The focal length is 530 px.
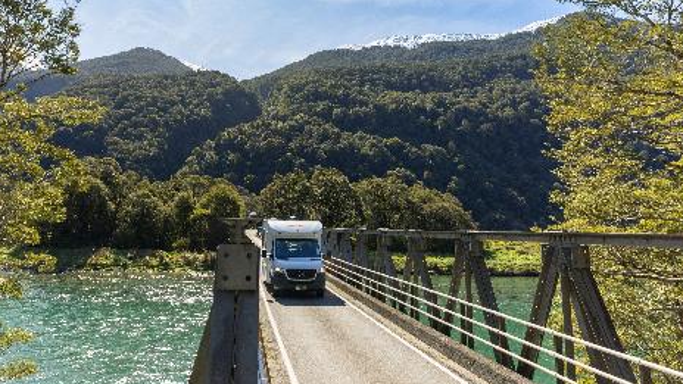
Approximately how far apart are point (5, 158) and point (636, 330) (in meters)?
22.0

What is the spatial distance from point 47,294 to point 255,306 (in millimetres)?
61842

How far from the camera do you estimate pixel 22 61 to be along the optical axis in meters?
17.7

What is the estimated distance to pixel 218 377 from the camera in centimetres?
344

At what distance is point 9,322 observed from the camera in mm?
41921

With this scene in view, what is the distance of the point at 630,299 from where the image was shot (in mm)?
18883

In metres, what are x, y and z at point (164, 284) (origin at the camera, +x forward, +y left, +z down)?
(68.30, 23.33, 12.07)

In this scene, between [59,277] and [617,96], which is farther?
[59,277]

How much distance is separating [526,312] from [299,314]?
130ft

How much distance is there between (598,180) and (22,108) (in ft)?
64.3

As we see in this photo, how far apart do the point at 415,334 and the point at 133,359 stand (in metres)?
27.7

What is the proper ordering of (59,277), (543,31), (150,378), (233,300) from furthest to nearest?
(59,277), (150,378), (543,31), (233,300)

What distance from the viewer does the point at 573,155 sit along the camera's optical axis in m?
20.5

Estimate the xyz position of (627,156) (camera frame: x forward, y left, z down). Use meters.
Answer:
(16.12, -8.21, -1.07)

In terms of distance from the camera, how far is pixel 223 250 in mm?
3521

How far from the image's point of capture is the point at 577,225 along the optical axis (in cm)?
1753

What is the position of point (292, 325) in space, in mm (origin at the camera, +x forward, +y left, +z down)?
(15471, 1474, 3826)

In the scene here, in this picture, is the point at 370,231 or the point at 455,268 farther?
the point at 370,231

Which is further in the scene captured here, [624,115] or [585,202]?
[585,202]

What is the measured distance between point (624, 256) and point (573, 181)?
139 inches

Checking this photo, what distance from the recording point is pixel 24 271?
73777 millimetres

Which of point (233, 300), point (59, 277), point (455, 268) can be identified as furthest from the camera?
point (59, 277)

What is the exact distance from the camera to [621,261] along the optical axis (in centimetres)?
1893
